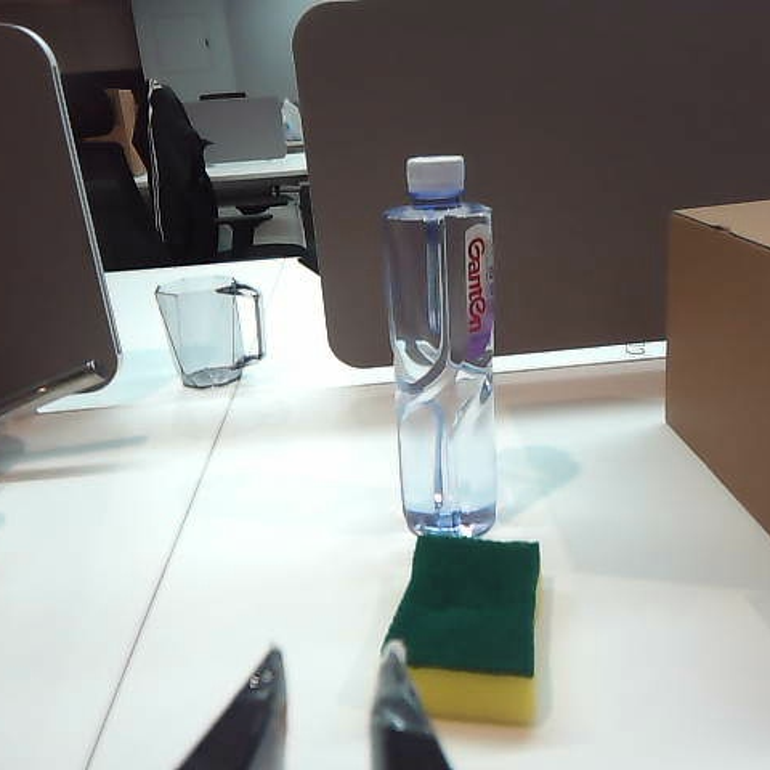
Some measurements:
To be in line with the bottle at (440, 344), the fingertips should slide 2.7 centimetres right.
Along the tool axis, the sponge at (474, 626) sits beyond the tool tip by 18.5 centimetres.
Only counting the approach direction, the bottle at (440, 344) is forward of the fingertip plane by 31.1 centimetres.
Lining my fingers up with the sponge at (474, 626) takes a sideways move of 4.1 centimetres right.
